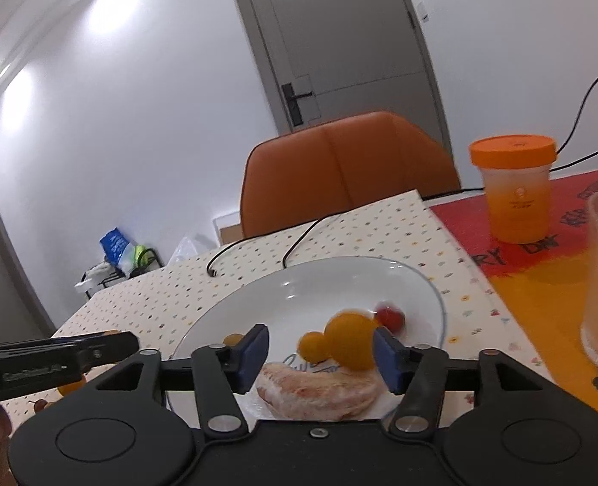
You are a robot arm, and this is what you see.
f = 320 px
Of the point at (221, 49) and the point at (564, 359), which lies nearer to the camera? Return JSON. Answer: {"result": "point at (564, 359)"}
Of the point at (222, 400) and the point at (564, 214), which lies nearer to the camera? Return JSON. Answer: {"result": "point at (222, 400)"}
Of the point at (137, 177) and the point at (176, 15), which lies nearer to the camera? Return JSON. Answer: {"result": "point at (176, 15)"}
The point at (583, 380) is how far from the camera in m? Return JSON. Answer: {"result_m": 0.124}
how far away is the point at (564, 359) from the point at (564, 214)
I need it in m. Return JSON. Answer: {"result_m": 0.252}
